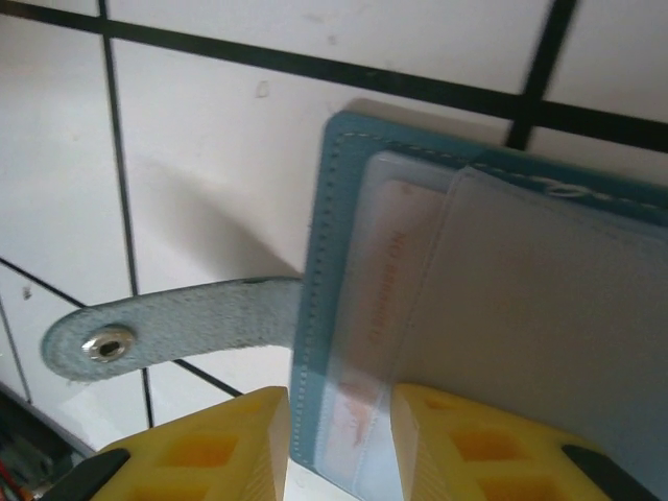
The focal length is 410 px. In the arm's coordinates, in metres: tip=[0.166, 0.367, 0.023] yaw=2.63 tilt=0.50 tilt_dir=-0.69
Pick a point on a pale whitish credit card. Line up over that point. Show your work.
Pale whitish credit card: pixel (400, 213)
Going straight down, the gripper lands at: (354, 391)
Gap right in the image ~ 0.010 m
Gap up in the image ~ 0.045 m
Image right, in the arm's axes = (cos(yaw), sin(yaw)) = (cos(2.63), sin(2.63)) = (-0.872, 0.490)
Image up, in the arm's axes = (-sin(yaw), cos(yaw)) = (-0.490, -0.872)
Move = gap right * image right + gap up * image up = 0.010 * (-0.872, 0.490) + 0.045 * (-0.490, -0.872) = (-0.031, -0.034) m
New position = tip + move = (0.166, 0.367) + (-0.031, -0.034) = (0.135, 0.333) m
Length of the move = sqrt((-0.031)**2 + (-0.034)**2) = 0.046 m
Lined up already (within 0.02 m)? 0.046 >= 0.02, so no
